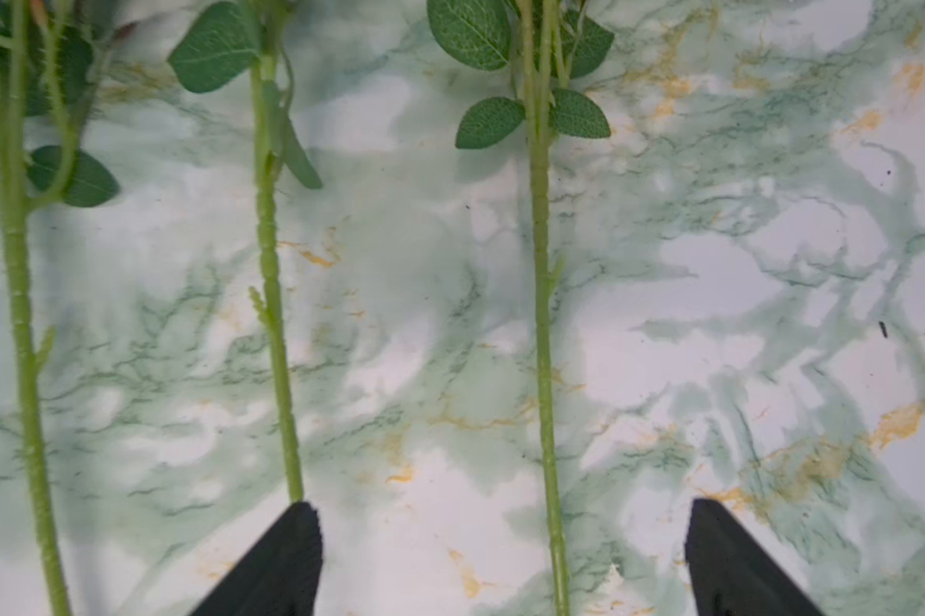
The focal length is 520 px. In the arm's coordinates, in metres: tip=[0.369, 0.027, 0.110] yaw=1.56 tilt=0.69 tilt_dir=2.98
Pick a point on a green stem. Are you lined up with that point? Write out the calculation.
Green stem: at (5, 108)
Where the gripper would land, going straight down: (459, 442)
Gap right in the image ~ -0.169 m
Gap up in the image ~ 0.110 m
Image right, in the arm's axes = (cos(yaw), sin(yaw)) = (cos(1.56), sin(1.56)) = (0.011, 1.000)
Image up, in the arm's axes = (-sin(yaw), cos(yaw)) = (-1.000, 0.011)
Move = gap right * image right + gap up * image up = -0.169 * (0.011, 1.000) + 0.110 * (-1.000, 0.011) = (-0.112, -0.168) m
Target = tip + move = (0.369, 0.027) + (-0.112, -0.168) = (0.257, -0.141) m
Length of the move = sqrt((-0.112)**2 + (-0.168)**2) = 0.202 m
Lined up (within 0.02 m)? 0.202 >= 0.02, so no
